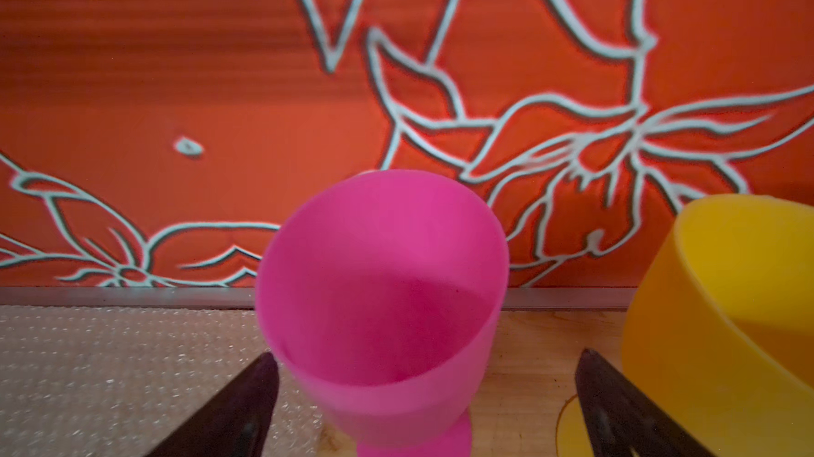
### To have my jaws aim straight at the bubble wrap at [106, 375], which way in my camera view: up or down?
Down.

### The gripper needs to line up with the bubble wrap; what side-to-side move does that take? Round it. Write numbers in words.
Twenty-five centimetres to the left.

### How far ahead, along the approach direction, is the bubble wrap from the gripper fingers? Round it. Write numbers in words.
Nine centimetres.

